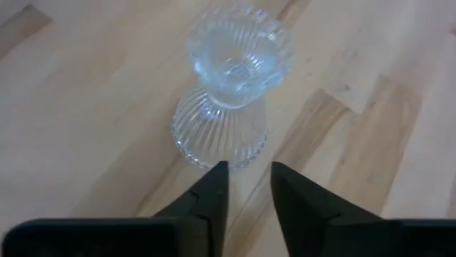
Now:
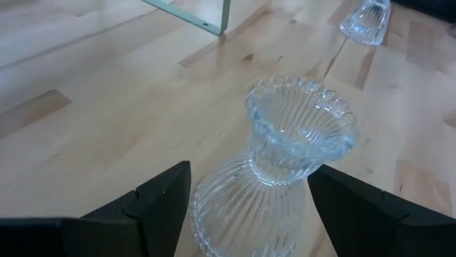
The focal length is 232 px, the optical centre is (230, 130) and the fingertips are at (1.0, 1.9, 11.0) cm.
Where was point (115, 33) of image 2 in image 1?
out of view
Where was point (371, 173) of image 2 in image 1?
[348, 90]
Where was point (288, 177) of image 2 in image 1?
[241, 102]
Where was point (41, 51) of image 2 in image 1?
out of view
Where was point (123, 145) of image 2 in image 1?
[110, 64]
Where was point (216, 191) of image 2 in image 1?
[188, 115]
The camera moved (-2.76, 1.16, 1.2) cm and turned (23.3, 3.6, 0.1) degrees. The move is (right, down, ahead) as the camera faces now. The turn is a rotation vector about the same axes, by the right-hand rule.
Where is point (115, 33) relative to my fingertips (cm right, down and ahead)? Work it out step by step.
In image 1: out of view, so can't triangulate
Estimated depth ≈ 24.7 cm
Right of the camera ≈ -12.3 cm
Down from the camera ≈ -10.5 cm
From the fingertips = (right, down, depth) - fingertips = (-12.3, -10.5, 24.7) - (1.0, 1.9, 11.0) = (-13.3, -12.4, 13.7) cm
Would the fingertips close on that exact spot? no
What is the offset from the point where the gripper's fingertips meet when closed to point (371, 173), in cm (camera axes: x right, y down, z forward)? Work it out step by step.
In image 1: (348, 90)
Lens distortion: small
With the camera's turn undone = (348, 90) rotated by (-23.3, -3.6, -0.1) degrees = (331, 185)
Shift in x = 331 - 371 = -40 px
Pixels from centre = 331 - 230 = 101 px
Depth = (focal length · move right - pixels from centre · move ahead) / shift = (232 · (-2.76) - 101 · 1.2) / (-40) = (-640.32 - 121.2) / (-40) = -761.52 / (-40) = 19.0 cm
Right of the camera ≈ 11.7 cm
Down from the camera ≈ 3.5 cm
From the fingertips = (right, down, depth) - fingertips = (11.7, 3.5, 19.0) - (1.0, 1.9, 11.0) = (10.7, 1.6, 8.0) cm
Would the fingertips close on that exact spot? no
